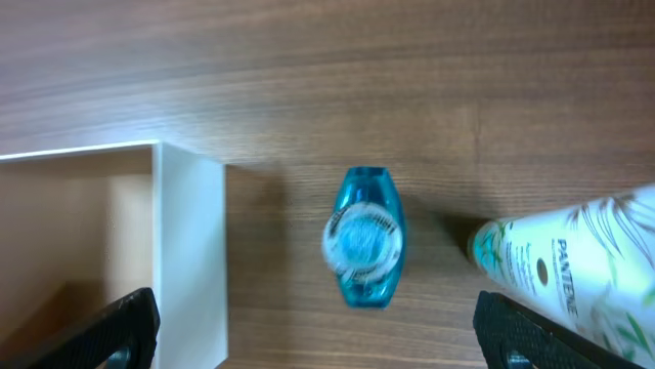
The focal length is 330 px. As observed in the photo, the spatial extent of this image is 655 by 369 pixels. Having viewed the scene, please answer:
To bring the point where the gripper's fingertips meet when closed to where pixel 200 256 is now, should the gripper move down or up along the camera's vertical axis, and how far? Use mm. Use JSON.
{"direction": "down", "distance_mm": 26}

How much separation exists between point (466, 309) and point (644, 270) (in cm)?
18.8

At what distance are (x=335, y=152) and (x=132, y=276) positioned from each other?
24.1 cm

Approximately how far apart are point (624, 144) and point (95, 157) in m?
0.43

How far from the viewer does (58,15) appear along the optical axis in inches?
15.43

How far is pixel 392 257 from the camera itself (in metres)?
0.13

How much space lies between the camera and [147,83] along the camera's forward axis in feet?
1.18

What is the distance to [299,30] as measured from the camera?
336 mm

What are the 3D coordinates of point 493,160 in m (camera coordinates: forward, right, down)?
(0.290, 0.148, -0.020)

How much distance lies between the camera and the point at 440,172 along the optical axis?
0.972 ft

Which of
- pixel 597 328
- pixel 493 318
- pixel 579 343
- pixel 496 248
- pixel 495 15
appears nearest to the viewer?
pixel 579 343

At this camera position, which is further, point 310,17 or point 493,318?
point 310,17

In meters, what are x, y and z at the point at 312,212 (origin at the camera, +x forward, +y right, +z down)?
(0.312, -0.011, 0.027)

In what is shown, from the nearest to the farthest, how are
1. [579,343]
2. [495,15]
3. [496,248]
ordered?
1. [579,343]
2. [496,248]
3. [495,15]

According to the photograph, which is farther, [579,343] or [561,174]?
[561,174]

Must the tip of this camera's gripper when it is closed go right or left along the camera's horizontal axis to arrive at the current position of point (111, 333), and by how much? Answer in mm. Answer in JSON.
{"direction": "left", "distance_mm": 47}

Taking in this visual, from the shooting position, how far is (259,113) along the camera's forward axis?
1.092 ft

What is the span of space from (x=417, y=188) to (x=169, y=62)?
292 mm

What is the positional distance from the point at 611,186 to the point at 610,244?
0.20 metres

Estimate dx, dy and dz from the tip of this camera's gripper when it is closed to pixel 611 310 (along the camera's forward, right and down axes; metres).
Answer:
(0.028, 0.107, 0.012)

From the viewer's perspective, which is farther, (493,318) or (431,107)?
(431,107)

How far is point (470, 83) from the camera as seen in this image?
0.987 ft

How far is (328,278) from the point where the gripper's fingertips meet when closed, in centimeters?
21.4

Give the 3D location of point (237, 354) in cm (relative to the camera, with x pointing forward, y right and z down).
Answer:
(30.9, -8.1, 15.9)

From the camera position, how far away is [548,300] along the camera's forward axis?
0.16 m

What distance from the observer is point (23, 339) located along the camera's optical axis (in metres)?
0.30

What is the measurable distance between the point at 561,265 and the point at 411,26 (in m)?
0.25
